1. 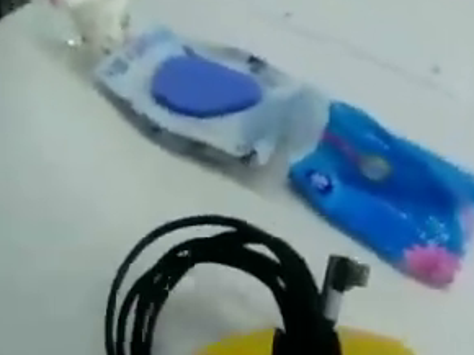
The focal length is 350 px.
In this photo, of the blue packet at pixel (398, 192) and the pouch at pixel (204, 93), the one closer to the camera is the blue packet.
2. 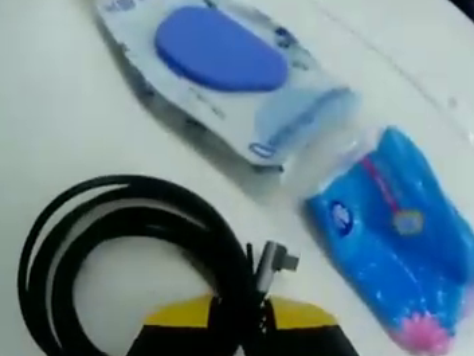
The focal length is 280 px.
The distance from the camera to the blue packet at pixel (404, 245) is 137 millimetres.
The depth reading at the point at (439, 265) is 128 millimetres.
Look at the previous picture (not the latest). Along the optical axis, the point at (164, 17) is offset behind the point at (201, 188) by 184 millimetres.
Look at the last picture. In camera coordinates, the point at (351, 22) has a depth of 266 millimetres.
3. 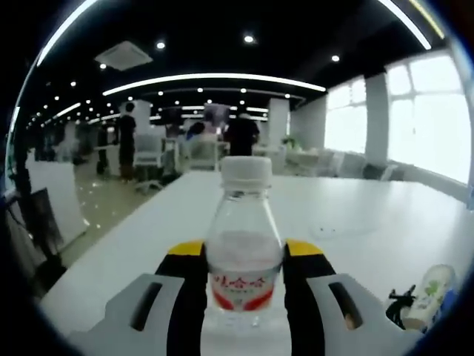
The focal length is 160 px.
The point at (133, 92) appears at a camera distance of 3656 millimetres.
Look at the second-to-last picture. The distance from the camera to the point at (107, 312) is 113 millimetres.
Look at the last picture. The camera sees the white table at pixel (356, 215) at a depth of 388 millimetres.
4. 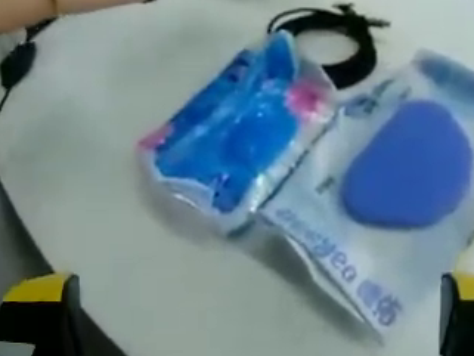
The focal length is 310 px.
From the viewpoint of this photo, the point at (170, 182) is 182 millimetres away.
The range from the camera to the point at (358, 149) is 201 millimetres.
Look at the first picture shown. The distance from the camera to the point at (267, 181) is 244 millimetres.
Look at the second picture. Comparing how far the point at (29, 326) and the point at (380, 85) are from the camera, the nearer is the point at (29, 326).
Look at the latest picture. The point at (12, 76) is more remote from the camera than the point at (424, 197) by 193 millimetres.
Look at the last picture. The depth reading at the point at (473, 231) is 144 millimetres.
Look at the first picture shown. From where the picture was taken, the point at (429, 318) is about 171 millimetres away.
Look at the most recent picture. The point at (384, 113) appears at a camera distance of 211 millimetres.
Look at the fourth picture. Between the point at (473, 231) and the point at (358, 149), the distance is 95 millimetres.
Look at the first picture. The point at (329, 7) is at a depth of 436 millimetres.
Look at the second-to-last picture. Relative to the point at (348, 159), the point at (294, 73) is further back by 1298 millimetres.
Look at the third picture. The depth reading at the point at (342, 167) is 2048 millimetres.
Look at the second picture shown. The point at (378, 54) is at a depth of 245 millimetres.
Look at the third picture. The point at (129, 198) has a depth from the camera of 2047 millimetres.
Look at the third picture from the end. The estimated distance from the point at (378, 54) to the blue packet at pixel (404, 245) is 201 millimetres.
